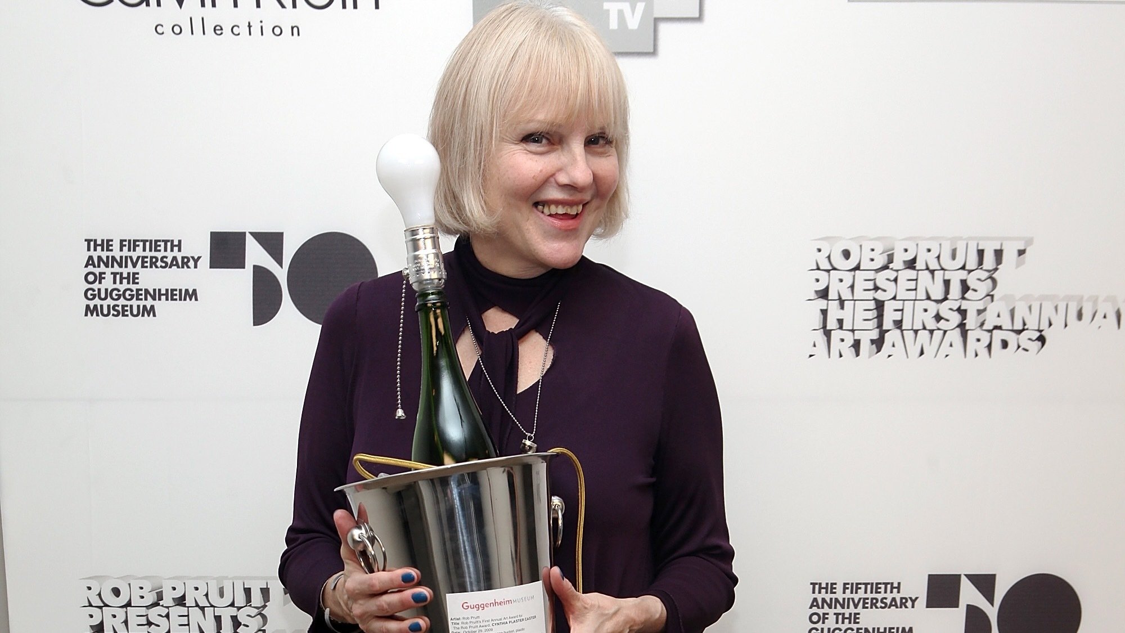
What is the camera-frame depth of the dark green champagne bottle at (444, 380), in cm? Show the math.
Edges: (420, 292), (475, 460)
Actual size across the line of sight ~ 16.5 cm
Apparent size = sqrt((475 - 420)**2 + (460 - 292)**2) = 177 px
Focal length ~ 850 px
Distance from the camera = focal length * actual size / apparent size = 850 * 16.5 / 177 = 79.2 cm
